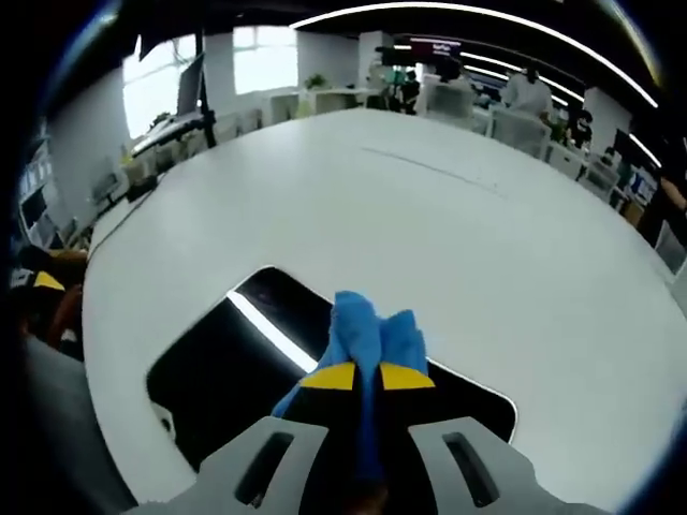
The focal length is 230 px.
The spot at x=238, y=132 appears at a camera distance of 142.9 inches.
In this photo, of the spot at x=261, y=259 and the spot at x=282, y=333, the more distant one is the spot at x=261, y=259.
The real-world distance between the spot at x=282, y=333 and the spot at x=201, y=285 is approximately 3.9 inches.
